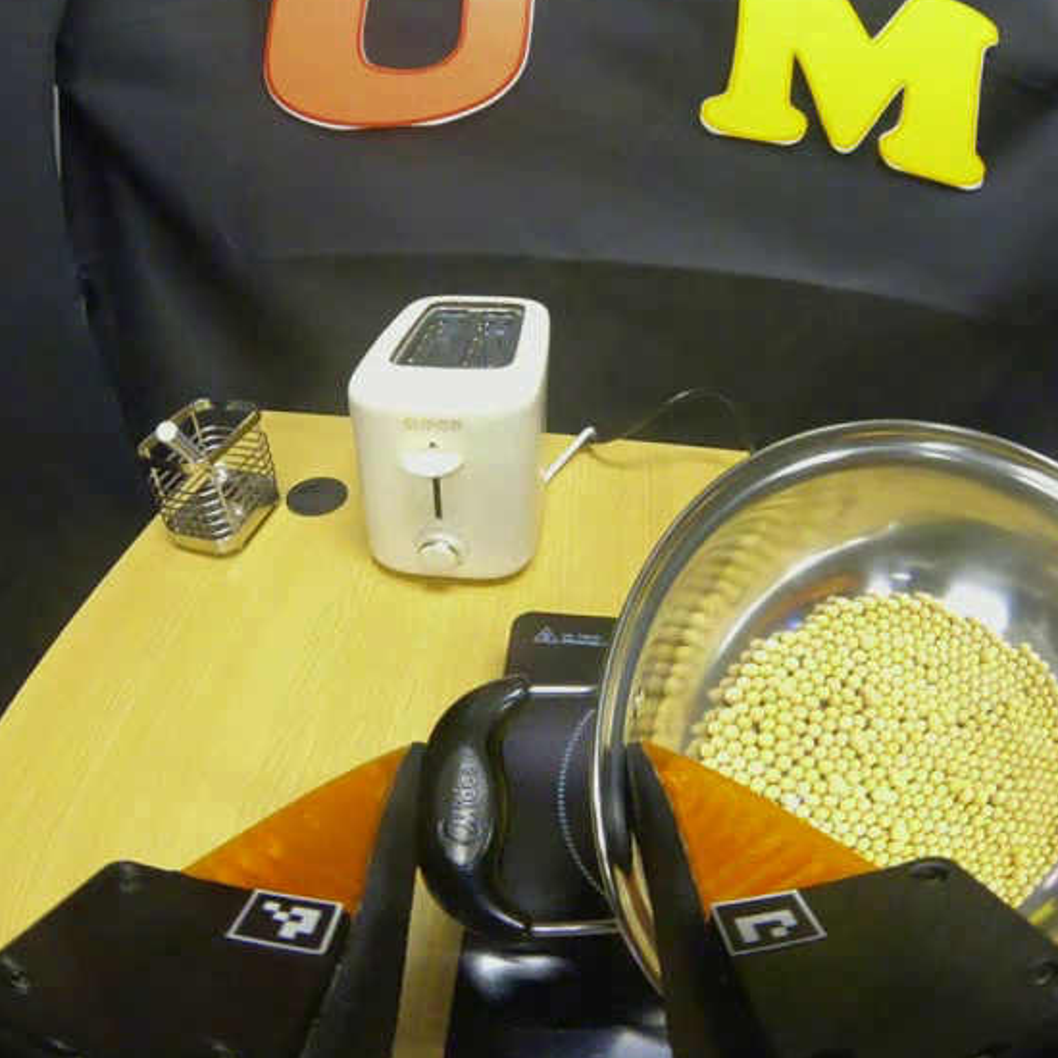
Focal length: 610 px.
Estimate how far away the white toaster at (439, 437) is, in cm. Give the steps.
True span ≈ 11.3 cm
Edge pixels: (355, 435), (541, 440)
Span in the image = √((541 − 355)² + (440 − 435)²) = 186 px
Depth = focal length × true span ÷ span in the image = 610 × 11.3 ÷ 186 = 37.1 cm
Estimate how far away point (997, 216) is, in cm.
48.9
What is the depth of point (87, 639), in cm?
33.8
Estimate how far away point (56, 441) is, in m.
0.534
